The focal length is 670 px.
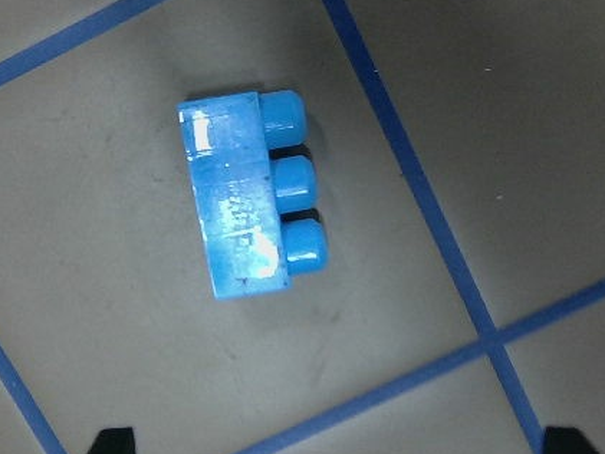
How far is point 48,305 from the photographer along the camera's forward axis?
347 millimetres

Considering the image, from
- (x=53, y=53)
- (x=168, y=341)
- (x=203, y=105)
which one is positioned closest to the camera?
(x=203, y=105)

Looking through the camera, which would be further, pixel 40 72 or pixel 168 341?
pixel 168 341

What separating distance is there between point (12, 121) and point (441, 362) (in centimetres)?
25.5

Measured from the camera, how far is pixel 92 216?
33.7 centimetres

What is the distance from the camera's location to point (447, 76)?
0.330 meters

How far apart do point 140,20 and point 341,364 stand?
205 millimetres

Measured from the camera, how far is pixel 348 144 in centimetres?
33.6

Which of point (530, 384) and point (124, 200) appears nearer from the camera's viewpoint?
point (124, 200)

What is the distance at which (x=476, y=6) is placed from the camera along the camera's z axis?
32.2 centimetres

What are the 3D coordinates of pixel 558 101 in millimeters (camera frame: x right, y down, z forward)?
(129, -63, 335)

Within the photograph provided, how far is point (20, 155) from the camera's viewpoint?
32.8cm

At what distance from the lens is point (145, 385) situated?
0.360 m

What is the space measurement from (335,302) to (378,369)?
4.5 cm

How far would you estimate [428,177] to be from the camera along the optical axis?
1.121 feet

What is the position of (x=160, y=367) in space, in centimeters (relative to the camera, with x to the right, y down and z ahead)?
(-7.6, 7.5, 35.8)

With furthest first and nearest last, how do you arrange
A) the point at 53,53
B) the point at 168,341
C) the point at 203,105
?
the point at 168,341, the point at 53,53, the point at 203,105

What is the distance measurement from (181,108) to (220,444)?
188 mm

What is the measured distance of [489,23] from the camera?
1.064 ft

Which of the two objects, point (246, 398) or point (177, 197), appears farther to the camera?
point (246, 398)

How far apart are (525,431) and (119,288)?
9.26 inches

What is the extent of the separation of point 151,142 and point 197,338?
106 millimetres

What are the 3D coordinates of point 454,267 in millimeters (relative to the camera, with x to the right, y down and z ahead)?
(80, 21, 353)
